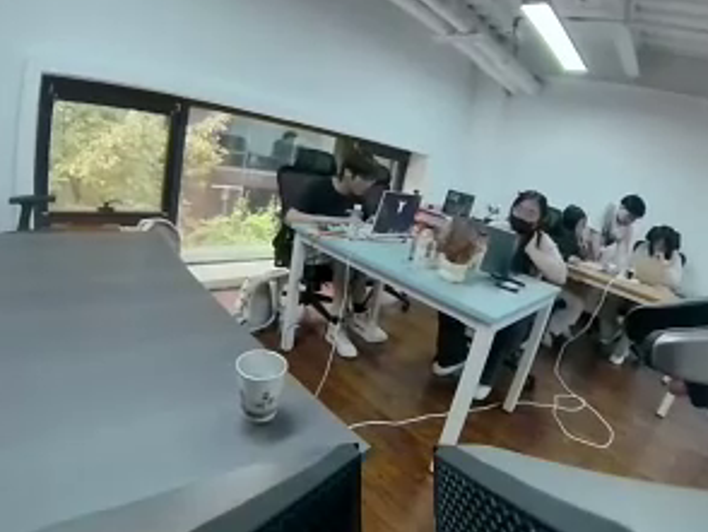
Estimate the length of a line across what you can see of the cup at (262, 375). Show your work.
Real size ≈ 10.4 cm
Endpoints: (258, 350), (270, 419)
Size in the image = √((270 - 258)² + (419 - 350)²) = 70 px
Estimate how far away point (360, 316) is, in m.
2.19
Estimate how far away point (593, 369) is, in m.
2.75
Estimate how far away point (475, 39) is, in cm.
277.1
